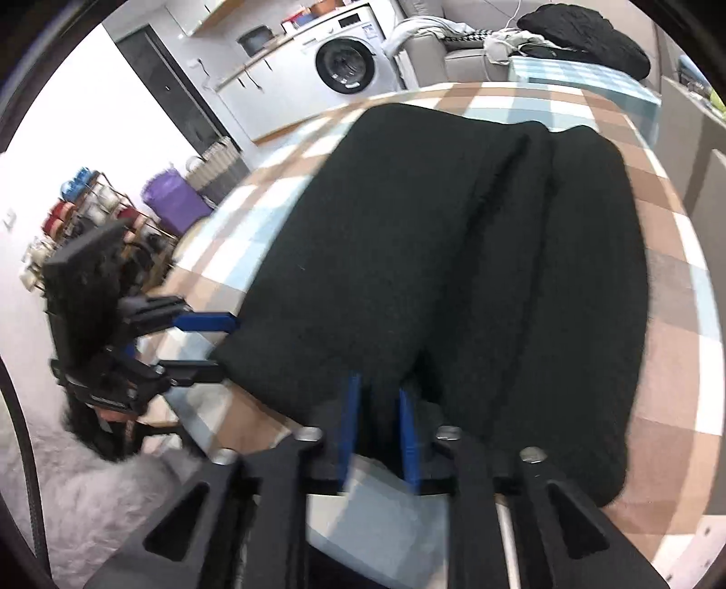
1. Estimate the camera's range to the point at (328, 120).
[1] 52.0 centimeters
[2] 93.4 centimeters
[1] 52.0 centimeters
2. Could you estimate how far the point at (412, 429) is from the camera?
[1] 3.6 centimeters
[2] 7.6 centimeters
[2] 7.6 centimeters
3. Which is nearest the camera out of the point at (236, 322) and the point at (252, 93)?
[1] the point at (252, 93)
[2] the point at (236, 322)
[2] the point at (236, 322)
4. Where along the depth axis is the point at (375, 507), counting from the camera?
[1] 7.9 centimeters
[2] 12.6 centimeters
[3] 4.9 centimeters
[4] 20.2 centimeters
[2] 12.6 centimeters
